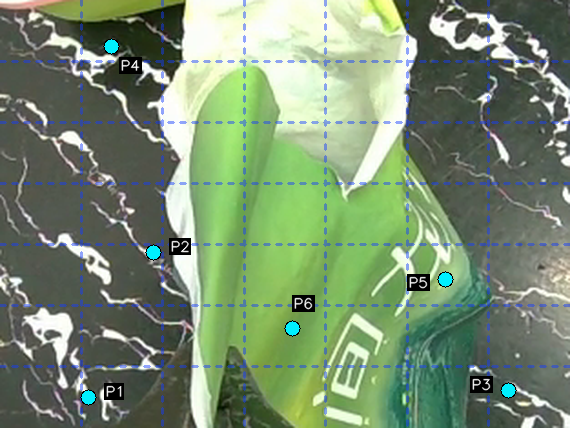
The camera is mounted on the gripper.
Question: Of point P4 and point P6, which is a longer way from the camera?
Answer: point P4

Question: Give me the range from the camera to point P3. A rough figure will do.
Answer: approx. 377 mm

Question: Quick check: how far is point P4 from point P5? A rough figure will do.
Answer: approx. 340 mm

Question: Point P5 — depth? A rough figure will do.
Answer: approx. 240 mm

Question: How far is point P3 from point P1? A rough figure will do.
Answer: approx. 254 mm

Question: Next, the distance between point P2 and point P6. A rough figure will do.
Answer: approx. 300 mm

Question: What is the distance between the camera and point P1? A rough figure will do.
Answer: approx. 442 mm

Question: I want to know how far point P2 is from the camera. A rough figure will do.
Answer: approx. 452 mm

